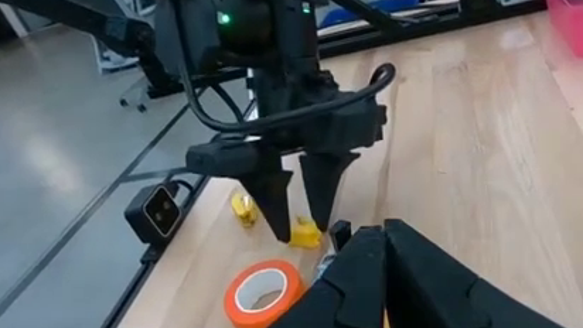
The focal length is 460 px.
depth to the surface at 171,156 ... 2803 millimetres.
the surface at 9,180 vs the surface at 450,291 depth delta ... 3248 millimetres.
the surface at 464,221 range from camera ... 367 millimetres.
